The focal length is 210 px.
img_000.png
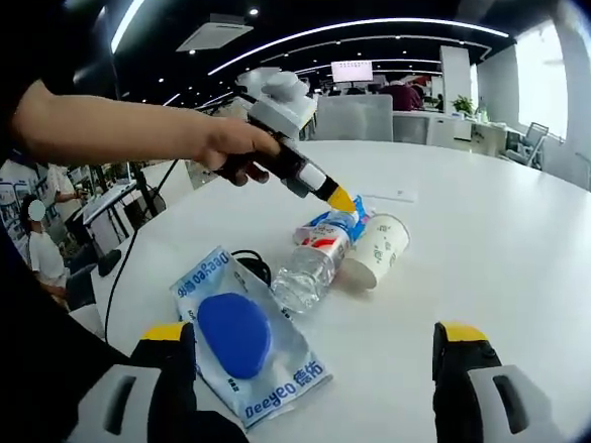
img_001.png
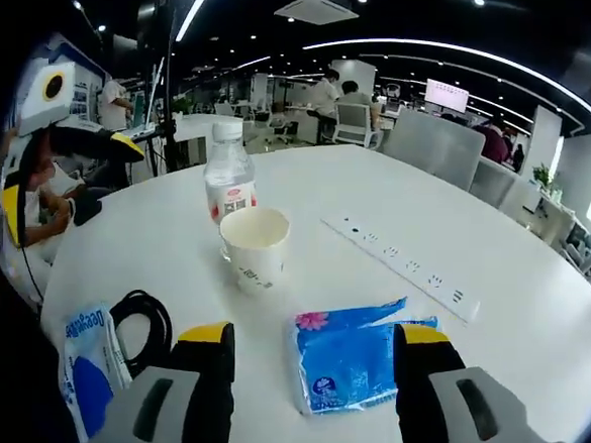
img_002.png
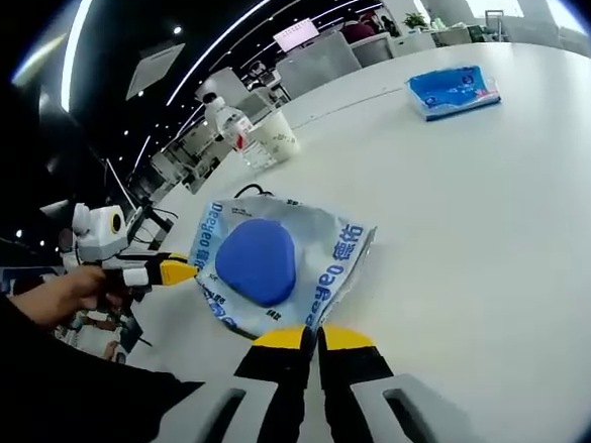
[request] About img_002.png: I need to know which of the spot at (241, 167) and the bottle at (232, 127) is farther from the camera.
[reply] spot at (241, 167)
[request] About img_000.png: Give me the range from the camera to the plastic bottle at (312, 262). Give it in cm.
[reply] 25.3
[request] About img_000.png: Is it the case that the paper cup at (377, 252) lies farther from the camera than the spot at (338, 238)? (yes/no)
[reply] No
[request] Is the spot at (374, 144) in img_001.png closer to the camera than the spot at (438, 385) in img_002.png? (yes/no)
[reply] No
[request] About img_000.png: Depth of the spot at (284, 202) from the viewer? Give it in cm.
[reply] 53.2
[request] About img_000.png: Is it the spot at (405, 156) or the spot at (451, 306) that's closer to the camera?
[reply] spot at (451, 306)
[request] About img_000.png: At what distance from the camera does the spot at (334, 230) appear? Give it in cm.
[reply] 27.9
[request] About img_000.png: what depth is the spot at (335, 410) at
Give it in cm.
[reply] 14.0
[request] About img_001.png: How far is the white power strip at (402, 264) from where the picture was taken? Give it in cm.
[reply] 29.0
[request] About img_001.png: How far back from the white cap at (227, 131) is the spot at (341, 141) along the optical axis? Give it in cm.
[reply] 222.1
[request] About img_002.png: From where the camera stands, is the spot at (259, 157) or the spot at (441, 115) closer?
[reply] spot at (441, 115)
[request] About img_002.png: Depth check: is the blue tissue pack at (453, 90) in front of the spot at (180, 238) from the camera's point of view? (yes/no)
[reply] Yes
